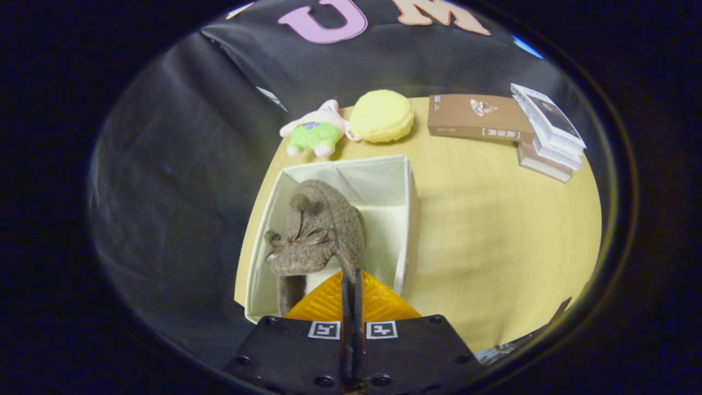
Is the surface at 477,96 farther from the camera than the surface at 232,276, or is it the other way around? Of the surface at 477,96 and the surface at 232,276, the one with the larger depth is the surface at 232,276.
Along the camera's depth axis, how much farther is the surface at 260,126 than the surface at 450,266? The range offset of the surface at 260,126 beyond the surface at 450,266 is 40.5 cm.
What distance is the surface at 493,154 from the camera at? From the lens, the surface at 493,154 is about 31.6 cm away.
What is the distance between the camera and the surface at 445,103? Measured from the camera, the surface at 445,103 is 37.2 cm away.
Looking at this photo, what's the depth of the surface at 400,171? In camera coordinates, the surface at 400,171 has a depth of 22.6 cm.
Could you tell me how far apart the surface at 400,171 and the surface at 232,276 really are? Measured in 3D, the distance from the surface at 400,171 to the surface at 232,276 is 68.7 cm.
